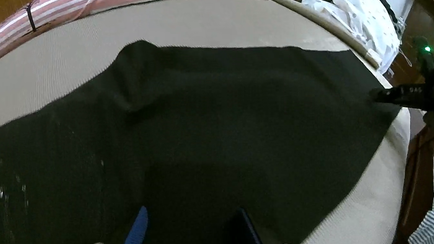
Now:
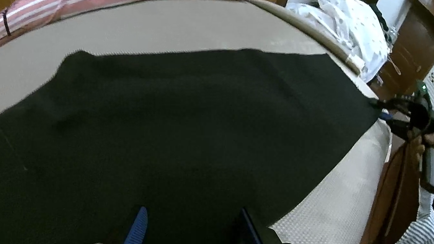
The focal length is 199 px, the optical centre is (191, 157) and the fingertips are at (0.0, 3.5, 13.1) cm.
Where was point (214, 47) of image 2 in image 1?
[261, 44]
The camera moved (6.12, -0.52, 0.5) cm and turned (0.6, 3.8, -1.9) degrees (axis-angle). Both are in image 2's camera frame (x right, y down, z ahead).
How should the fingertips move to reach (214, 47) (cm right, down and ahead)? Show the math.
Match in image 1: (261, 44)
Lens distortion: too large to triangulate
Depth by eye ≈ 27.2 cm
Right of the camera ≈ 3.6 cm
Down from the camera ≈ -16.9 cm
From the fingertips = (right, down, depth) - fingertips = (3.6, -16.9, 27.2) - (0.0, 3.5, 13.1) = (3.6, -20.4, 14.1) cm
Between the fingers? no
